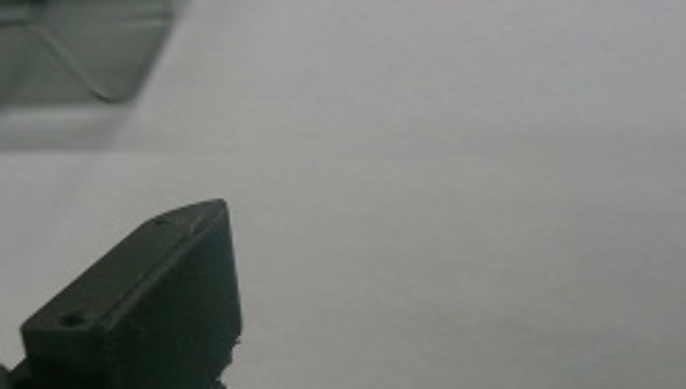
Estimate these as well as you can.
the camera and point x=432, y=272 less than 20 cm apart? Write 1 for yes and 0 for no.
1
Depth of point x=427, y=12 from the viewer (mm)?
217
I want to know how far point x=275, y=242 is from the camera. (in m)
0.179
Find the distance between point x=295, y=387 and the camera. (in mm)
150
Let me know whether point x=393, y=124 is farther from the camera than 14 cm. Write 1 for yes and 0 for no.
1
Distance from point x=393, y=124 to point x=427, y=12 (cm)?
5.2
